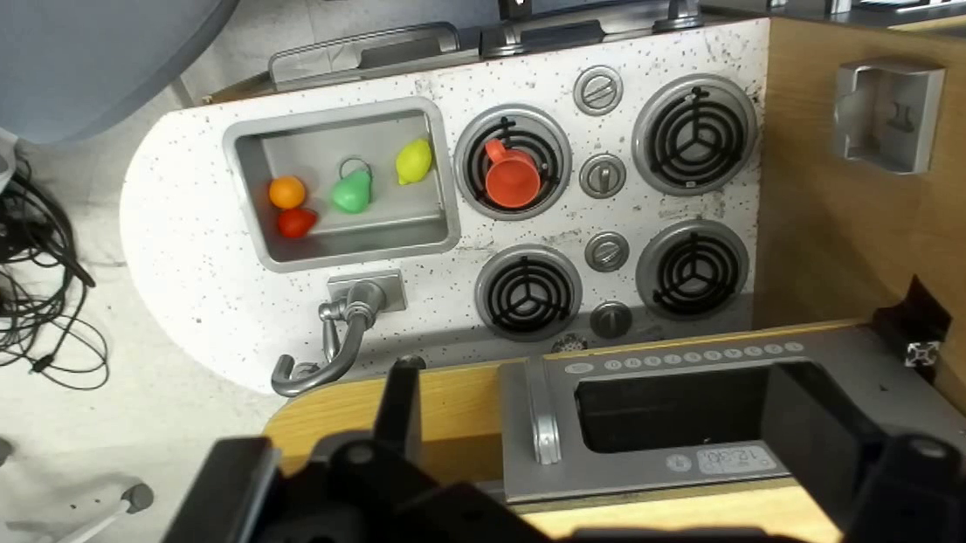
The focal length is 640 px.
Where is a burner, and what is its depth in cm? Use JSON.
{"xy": [695, 123], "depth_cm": 69.0}
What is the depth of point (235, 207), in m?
0.76
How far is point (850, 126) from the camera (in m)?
0.49
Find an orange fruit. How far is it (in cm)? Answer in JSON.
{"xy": [288, 190], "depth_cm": 76.3}
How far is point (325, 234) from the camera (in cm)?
81.5
